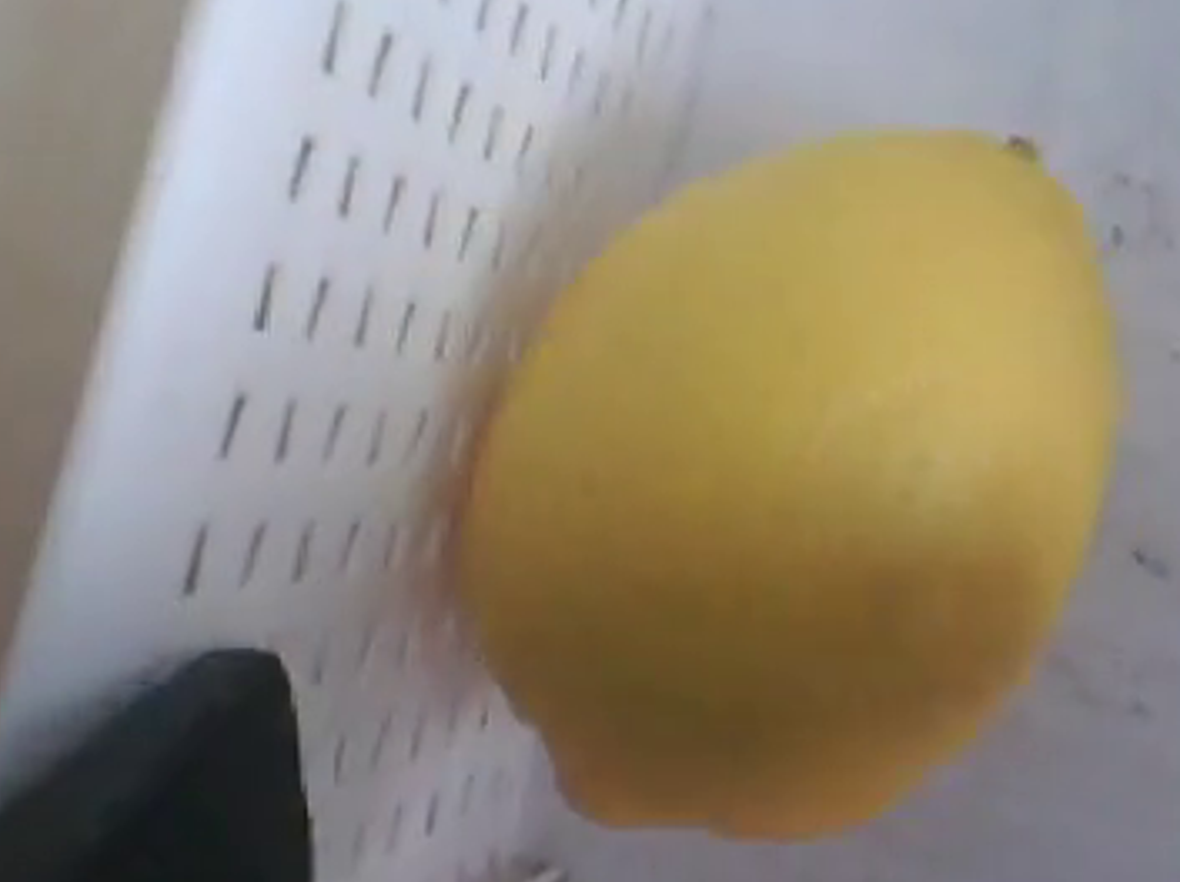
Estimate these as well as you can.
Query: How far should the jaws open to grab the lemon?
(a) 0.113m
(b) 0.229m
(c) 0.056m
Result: c
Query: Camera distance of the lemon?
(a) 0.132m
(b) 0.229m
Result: a
